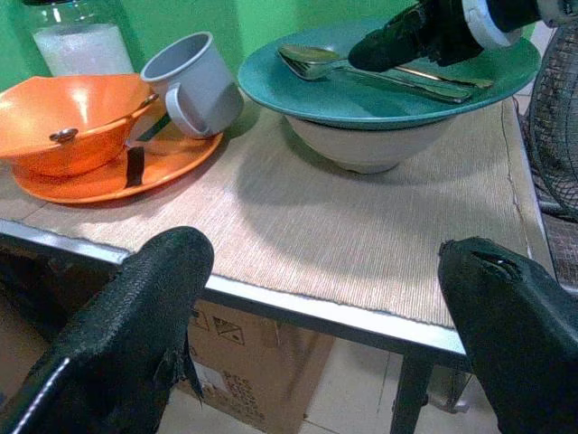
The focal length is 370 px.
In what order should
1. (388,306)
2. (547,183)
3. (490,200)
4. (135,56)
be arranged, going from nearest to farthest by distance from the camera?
1. (388,306)
2. (490,200)
3. (135,56)
4. (547,183)

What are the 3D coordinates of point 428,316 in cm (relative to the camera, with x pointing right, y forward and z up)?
(7.5, 20.1, -5.4)

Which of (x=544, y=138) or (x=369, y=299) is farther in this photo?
(x=544, y=138)

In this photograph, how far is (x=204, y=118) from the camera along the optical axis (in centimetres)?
34.0

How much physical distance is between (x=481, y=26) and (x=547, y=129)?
0.467 m

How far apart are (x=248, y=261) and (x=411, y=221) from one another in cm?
11.7

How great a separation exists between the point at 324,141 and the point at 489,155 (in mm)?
160

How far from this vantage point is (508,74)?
0.240 metres

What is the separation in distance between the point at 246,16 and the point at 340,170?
0.240 metres

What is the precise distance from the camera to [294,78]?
0.323 m

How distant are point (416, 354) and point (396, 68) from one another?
0.747 ft

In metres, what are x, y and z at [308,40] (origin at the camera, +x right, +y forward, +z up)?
(0.015, 0.349, 0.172)

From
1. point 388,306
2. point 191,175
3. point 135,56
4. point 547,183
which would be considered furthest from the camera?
point 547,183

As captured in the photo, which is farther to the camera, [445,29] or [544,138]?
[544,138]

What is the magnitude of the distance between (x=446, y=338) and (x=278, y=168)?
19.4 cm

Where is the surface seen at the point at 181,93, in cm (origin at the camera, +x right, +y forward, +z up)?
(-9.6, 31.8, 10.9)

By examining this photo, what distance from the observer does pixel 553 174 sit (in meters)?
0.604

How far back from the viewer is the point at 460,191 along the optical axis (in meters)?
0.280

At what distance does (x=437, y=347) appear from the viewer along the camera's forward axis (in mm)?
187

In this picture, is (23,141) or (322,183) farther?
(23,141)

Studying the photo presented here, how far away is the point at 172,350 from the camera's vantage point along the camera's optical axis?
73 millimetres

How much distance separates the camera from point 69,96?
1.262 ft

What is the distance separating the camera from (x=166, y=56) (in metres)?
0.357
